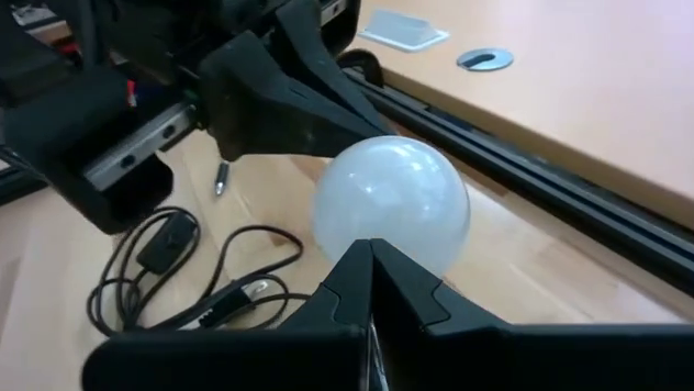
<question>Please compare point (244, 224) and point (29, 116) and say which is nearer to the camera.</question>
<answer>Point (29, 116).</answer>
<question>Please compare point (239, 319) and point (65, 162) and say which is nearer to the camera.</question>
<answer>Point (65, 162).</answer>
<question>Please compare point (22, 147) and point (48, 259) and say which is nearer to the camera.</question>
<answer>Point (22, 147).</answer>
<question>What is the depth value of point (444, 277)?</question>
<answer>26.1 cm.</answer>
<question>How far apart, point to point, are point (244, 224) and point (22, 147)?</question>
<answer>24.7 cm.</answer>
